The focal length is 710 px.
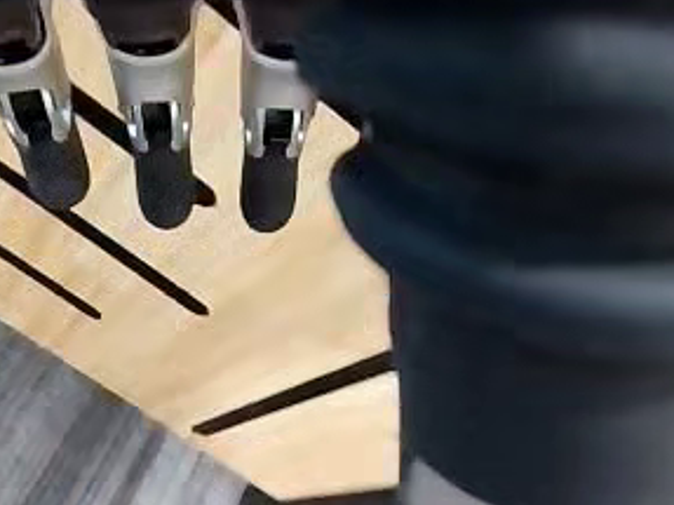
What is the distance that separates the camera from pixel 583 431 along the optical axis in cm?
7.0

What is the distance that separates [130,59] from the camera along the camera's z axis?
15.8 cm

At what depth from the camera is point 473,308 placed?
2.67 inches

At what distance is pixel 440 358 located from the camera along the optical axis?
7.4cm

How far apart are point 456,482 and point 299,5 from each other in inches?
2.16

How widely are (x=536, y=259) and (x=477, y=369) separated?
0.01 meters

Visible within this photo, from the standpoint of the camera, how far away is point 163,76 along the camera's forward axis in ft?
0.53

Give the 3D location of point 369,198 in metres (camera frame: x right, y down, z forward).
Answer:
(0.003, -0.005, 0.074)

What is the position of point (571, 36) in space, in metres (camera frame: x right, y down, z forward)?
(0.015, -0.014, 0.055)

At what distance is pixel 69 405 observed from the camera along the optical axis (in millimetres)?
651

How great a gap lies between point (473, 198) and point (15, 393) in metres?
0.66

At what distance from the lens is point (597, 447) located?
70 millimetres

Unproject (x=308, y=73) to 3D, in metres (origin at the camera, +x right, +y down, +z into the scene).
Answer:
(-0.003, -0.017, 0.072)

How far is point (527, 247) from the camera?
64 mm

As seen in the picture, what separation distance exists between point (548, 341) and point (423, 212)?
0.02m

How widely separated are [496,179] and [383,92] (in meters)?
0.01

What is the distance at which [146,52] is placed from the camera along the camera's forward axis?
155 millimetres
